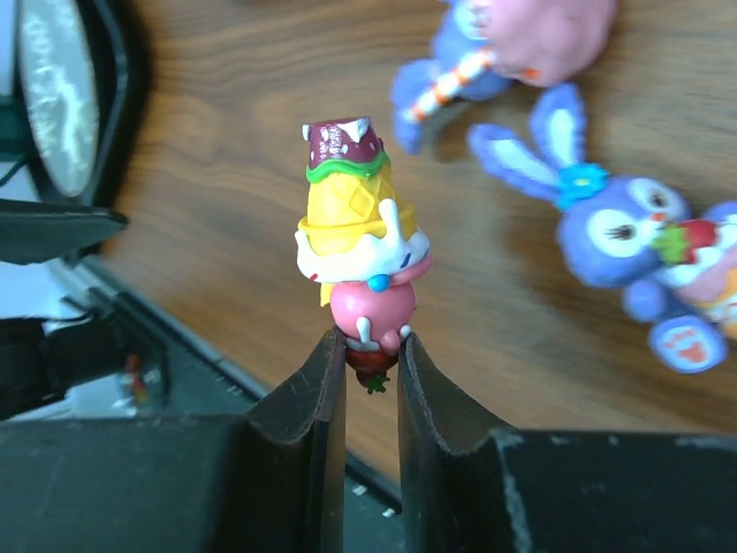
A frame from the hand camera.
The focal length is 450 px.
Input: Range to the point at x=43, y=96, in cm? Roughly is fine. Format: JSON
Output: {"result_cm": 49}
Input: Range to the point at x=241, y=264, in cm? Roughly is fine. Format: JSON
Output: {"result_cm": 32}
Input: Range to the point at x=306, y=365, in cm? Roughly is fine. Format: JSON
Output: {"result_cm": 11}
